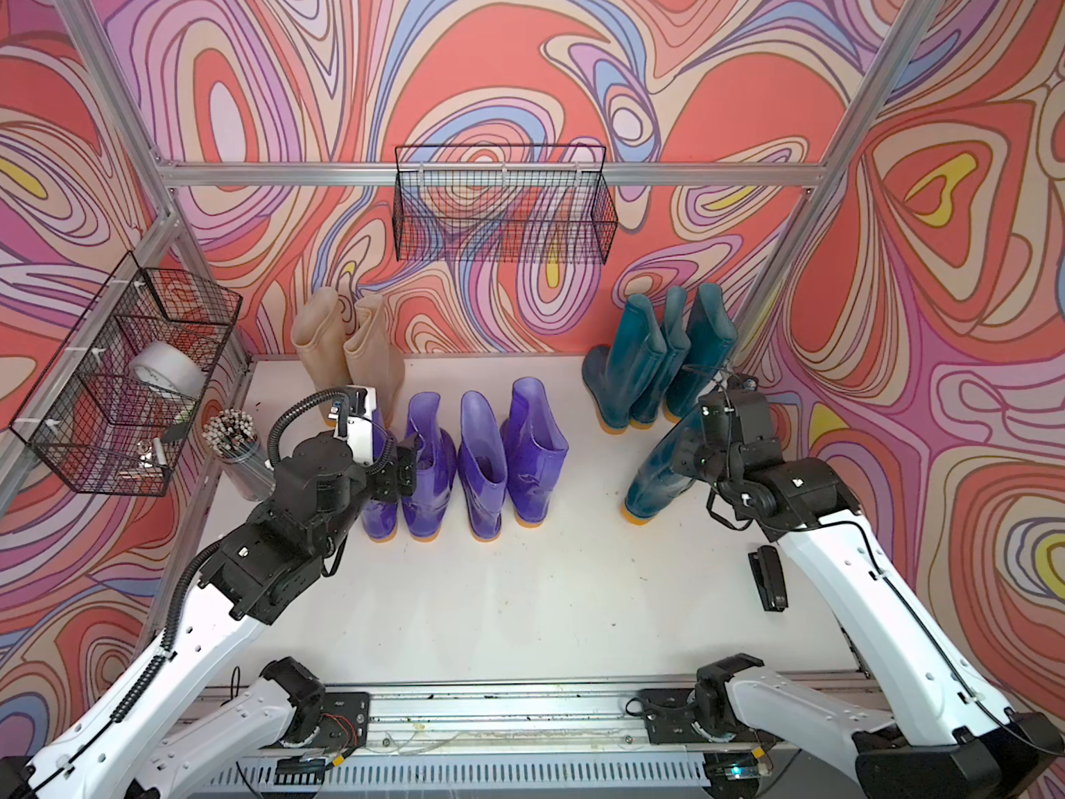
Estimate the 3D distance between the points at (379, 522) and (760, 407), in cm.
61.1
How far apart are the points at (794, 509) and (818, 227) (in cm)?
75.0
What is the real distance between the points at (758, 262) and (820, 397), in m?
0.318
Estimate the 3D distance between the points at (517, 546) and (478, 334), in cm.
52.7
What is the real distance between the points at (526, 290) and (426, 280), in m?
0.224
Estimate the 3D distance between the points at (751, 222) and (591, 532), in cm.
68.6
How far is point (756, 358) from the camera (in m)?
1.162
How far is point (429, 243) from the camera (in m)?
1.041
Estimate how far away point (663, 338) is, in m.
0.889
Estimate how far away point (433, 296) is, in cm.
114.5
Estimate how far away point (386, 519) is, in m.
0.883
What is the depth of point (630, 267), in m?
1.090
